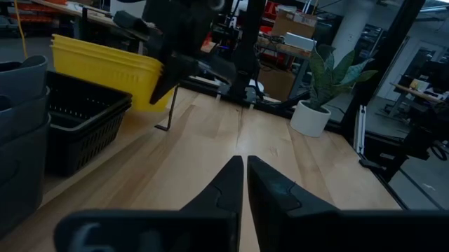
Prompt: Are my fingertips within 7 cm of the grey basket at (22, 75)?
Response: No

